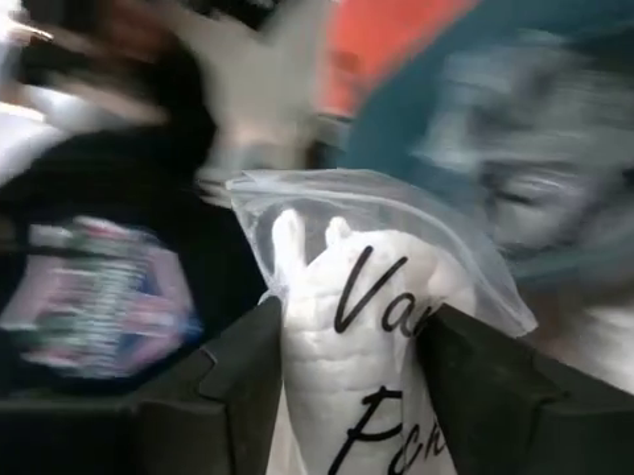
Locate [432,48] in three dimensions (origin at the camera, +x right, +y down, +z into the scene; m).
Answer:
(0.067, -0.109, 0.247)

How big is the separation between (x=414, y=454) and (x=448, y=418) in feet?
0.044

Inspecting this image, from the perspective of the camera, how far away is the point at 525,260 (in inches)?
7.28

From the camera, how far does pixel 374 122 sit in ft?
0.955

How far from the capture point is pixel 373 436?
0.289 ft

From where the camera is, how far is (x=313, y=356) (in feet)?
0.290

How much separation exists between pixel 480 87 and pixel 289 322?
0.183 m

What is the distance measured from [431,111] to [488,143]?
0.083 meters

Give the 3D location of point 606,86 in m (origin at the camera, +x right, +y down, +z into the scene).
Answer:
(0.123, -0.064, 0.182)

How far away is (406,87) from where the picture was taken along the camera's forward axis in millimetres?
272

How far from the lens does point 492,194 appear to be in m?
0.207

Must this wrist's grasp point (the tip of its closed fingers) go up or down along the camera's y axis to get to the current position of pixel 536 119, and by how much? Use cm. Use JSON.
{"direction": "up", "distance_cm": 7.3}

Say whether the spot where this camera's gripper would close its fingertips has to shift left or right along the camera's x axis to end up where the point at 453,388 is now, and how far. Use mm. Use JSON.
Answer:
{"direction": "right", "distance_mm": 19}

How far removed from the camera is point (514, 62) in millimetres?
210

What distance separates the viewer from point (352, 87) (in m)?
0.370

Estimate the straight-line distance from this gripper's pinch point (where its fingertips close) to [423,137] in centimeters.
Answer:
21.6

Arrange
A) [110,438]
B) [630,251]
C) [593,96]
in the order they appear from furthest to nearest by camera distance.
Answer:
[593,96] > [630,251] > [110,438]

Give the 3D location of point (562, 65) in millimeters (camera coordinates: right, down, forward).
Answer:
(112, -79, 196)

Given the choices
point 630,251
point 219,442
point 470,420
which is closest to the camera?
point 219,442

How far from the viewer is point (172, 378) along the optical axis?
0.063 metres

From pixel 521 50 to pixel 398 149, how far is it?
4.18 inches

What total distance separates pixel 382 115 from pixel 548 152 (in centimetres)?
12.7

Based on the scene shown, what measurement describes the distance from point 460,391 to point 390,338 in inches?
0.66

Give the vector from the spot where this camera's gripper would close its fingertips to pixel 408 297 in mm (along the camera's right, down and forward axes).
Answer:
(12, -6, -17)

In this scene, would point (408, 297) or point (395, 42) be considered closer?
point (408, 297)

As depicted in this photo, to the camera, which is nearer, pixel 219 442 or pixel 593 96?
pixel 219 442

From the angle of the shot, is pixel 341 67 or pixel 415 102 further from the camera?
pixel 341 67
